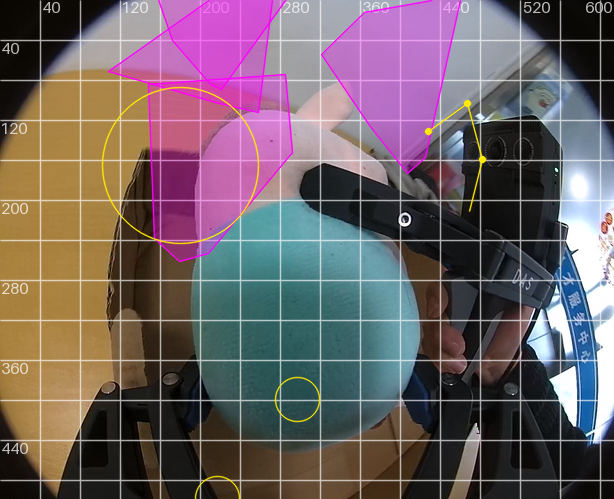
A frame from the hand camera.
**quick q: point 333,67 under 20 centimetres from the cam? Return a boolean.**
false

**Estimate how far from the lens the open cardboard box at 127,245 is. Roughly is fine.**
around 14 centimetres

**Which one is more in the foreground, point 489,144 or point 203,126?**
point 489,144

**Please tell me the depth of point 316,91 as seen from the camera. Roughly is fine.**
around 55 centimetres

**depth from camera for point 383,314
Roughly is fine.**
around 7 centimetres

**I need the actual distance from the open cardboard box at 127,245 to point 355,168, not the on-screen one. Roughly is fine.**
around 16 centimetres

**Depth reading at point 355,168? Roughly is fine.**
around 10 centimetres

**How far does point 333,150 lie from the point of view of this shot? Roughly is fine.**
around 9 centimetres

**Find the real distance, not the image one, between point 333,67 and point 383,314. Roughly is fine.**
around 70 centimetres

